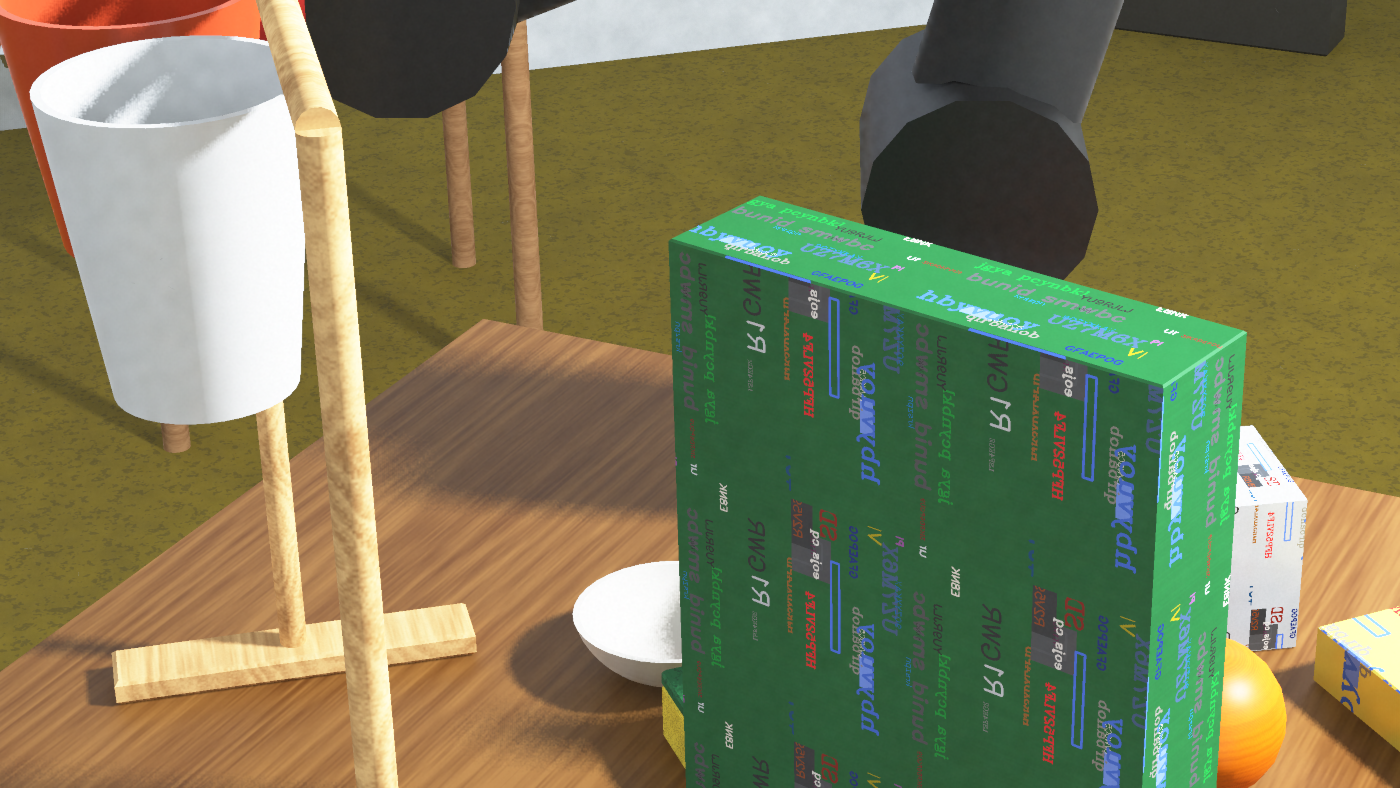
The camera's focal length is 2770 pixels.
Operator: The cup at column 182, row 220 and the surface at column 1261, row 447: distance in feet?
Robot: From the cup at column 182, row 220 to the surface at column 1261, row 447 it is 2.0 feet.
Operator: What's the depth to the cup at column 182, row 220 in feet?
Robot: The cup at column 182, row 220 sits 2.5 feet from the camera.
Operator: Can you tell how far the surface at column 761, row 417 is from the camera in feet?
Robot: Measured from the camera, the surface at column 761, row 417 is 3.2 feet away.
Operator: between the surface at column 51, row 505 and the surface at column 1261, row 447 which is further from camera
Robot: Seen from the camera, of the surface at column 51, row 505 and the surface at column 1261, row 447 the further one is the surface at column 51, row 505.
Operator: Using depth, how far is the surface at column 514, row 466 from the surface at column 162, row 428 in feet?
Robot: Taking depth into account, the surface at column 514, row 466 and the surface at column 162, row 428 are 5.0 feet apart.
